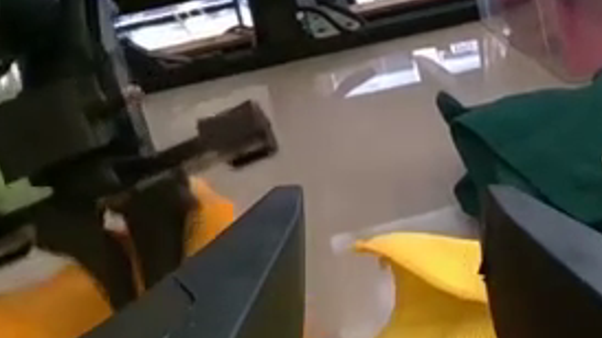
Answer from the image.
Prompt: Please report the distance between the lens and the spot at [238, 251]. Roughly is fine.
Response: 8 centimetres

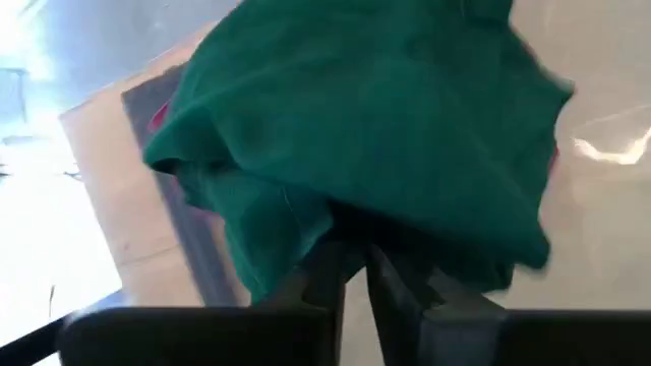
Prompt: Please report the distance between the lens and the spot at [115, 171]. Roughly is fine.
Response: 32 centimetres

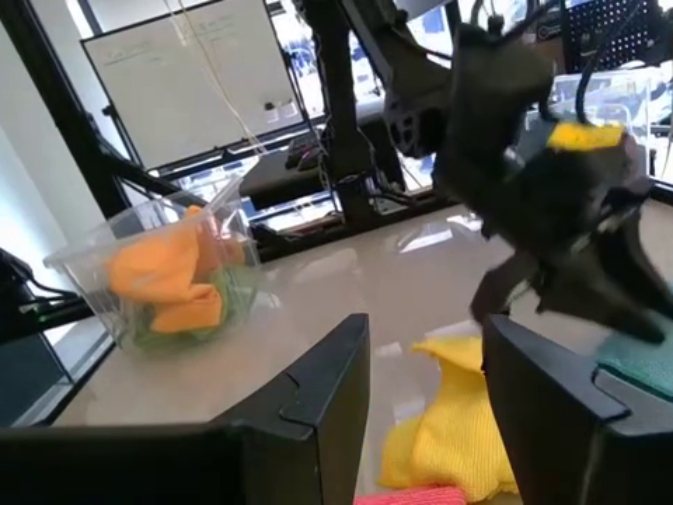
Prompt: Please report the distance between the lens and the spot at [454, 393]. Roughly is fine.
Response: 27 centimetres

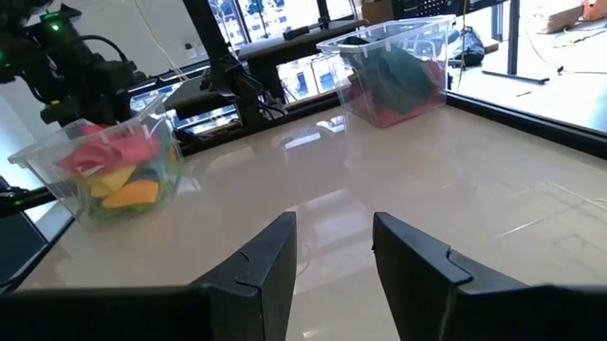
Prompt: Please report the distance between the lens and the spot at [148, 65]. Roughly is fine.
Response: 317 centimetres

